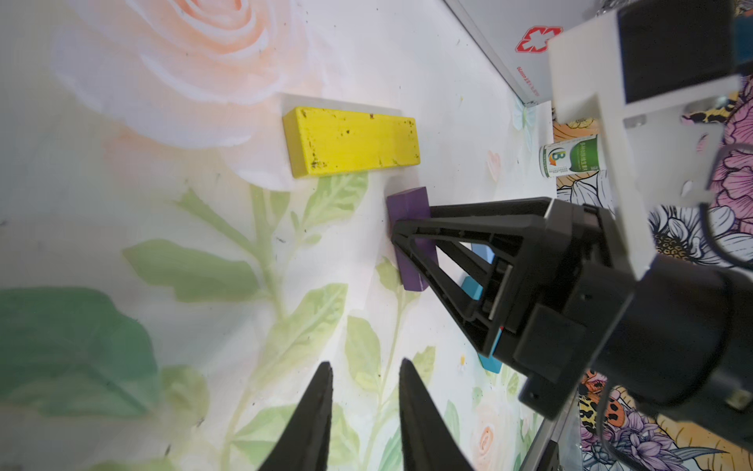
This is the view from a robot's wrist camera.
Getting the TCP in line with the small yellow block near (x=335, y=141) takes 16 millimetres to the left and 65 millimetres up.
You point straight at the purple block near (x=406, y=203) after moving 24 millimetres to the right and 26 millimetres up.
Counting only the direction the gripper points, the small yellow block near (x=335, y=141) is ahead of the jaw tips by 74 millimetres.
